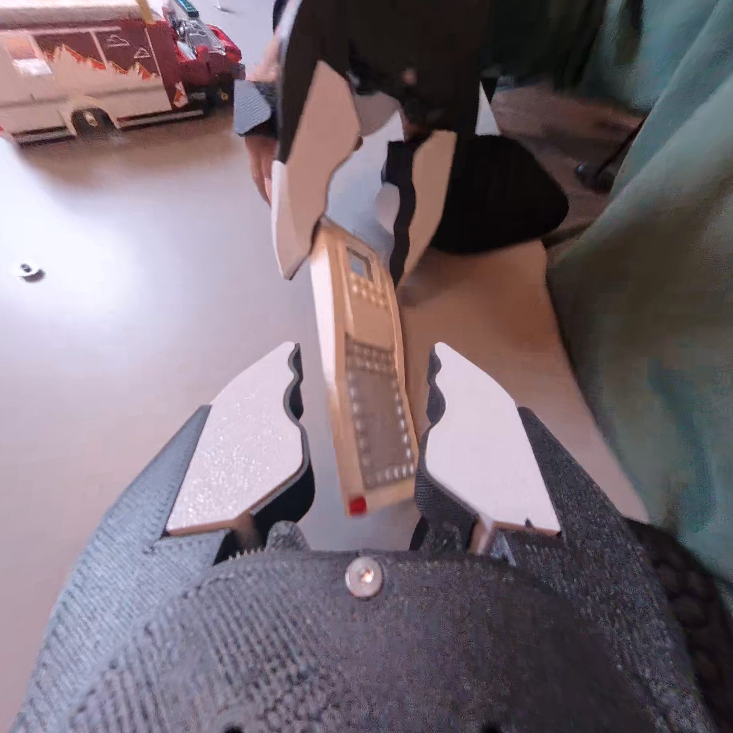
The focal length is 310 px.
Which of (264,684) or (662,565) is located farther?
(662,565)

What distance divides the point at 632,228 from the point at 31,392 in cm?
36.8

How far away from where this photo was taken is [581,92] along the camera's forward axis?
0.296 meters

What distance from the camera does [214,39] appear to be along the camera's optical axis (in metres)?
0.242

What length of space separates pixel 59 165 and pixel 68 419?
189mm

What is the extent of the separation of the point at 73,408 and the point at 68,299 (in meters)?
0.068

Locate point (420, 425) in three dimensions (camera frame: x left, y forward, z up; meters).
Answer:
(-0.034, 0.194, -0.037)

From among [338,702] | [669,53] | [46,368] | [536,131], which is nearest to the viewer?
[338,702]

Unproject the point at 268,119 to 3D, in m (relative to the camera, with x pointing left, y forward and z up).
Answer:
(0.044, 0.139, 0.112)

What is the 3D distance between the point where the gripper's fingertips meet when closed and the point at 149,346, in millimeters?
129

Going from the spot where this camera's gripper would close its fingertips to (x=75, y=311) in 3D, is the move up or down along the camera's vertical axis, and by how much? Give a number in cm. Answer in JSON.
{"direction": "up", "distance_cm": 2.3}

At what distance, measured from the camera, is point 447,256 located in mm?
261

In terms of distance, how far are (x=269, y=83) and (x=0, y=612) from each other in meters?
0.251

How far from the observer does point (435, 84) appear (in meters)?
0.145

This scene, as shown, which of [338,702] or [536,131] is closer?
[338,702]

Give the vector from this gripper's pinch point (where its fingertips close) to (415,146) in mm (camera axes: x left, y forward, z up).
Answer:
(-27, 19, 108)

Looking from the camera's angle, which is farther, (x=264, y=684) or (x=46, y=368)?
(x=46, y=368)

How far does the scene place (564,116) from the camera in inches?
87.49

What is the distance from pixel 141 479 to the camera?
0.226ft

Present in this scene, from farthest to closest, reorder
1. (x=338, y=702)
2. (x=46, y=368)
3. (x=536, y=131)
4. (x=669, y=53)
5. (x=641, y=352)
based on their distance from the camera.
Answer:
(x=536, y=131) → (x=669, y=53) → (x=641, y=352) → (x=46, y=368) → (x=338, y=702)

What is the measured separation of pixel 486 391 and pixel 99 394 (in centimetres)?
18.9

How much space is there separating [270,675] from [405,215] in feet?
0.658

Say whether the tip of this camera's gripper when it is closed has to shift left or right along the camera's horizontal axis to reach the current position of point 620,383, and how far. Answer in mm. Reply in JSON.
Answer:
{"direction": "right", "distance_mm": 171}

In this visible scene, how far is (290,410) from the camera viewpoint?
95 millimetres

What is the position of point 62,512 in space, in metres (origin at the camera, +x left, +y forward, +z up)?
(0.137, 0.139, -0.066)

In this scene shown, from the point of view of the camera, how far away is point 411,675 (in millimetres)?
40

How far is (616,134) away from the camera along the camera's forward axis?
221.2 centimetres
